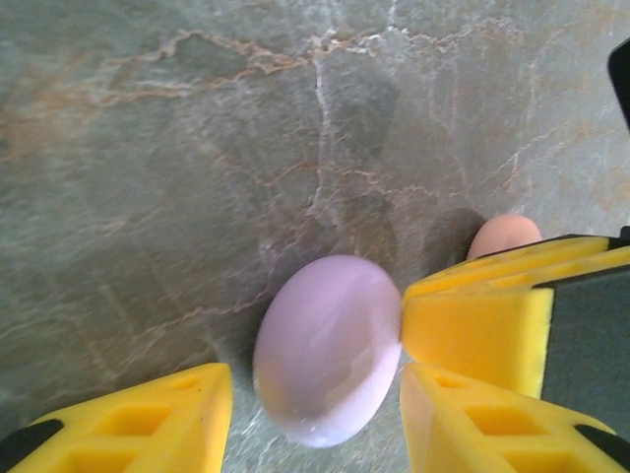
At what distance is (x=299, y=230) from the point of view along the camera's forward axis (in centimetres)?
10.4

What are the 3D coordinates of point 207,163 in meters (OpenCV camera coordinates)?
(-0.022, -0.016, 0.083)

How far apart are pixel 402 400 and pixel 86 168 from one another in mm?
81

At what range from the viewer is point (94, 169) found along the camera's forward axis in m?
0.069

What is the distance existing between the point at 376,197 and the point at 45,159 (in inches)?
3.49

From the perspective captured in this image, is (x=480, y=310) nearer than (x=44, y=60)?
No

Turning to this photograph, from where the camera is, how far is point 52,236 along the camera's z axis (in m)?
0.066

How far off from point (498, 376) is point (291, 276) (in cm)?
5.5

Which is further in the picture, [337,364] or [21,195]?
[337,364]

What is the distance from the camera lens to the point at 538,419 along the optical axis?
6.3cm

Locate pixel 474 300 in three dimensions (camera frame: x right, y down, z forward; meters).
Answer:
(0.039, 0.015, 0.092)

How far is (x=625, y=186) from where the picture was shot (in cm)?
40.0

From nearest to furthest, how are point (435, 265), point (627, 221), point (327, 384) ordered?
point (327, 384)
point (435, 265)
point (627, 221)

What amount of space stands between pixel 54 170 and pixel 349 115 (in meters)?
0.074

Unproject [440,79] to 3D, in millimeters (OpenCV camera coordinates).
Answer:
(46, -56, 137)

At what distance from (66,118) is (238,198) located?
0.037 metres

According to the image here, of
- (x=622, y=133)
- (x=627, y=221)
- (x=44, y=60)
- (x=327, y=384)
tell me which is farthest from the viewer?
(x=627, y=221)

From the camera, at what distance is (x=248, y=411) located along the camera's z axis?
0.103 meters

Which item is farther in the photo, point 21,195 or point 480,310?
point 480,310

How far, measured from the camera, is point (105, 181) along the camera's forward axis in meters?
0.070

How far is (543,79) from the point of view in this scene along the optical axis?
20.2cm

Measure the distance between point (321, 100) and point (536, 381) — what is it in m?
0.084

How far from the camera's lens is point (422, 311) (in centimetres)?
10.5
